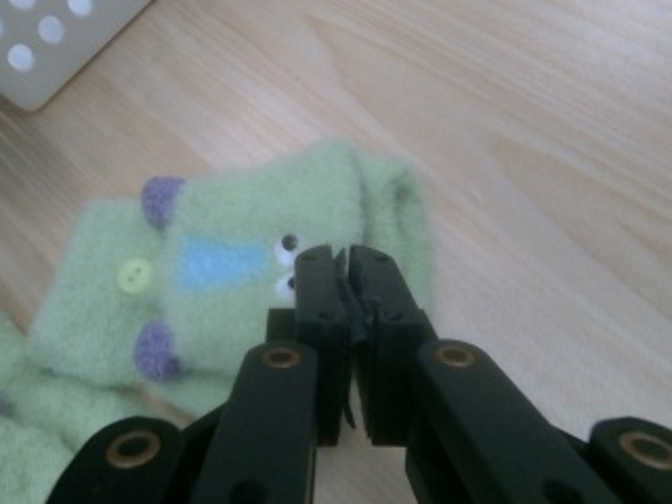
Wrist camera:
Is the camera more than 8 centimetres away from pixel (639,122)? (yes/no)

yes

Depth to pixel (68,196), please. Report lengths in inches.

6.3 inches

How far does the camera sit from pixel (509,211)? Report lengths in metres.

0.144 metres

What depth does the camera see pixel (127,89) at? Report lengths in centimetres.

17.5 centimetres

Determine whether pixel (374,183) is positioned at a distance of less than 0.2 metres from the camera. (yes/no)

yes

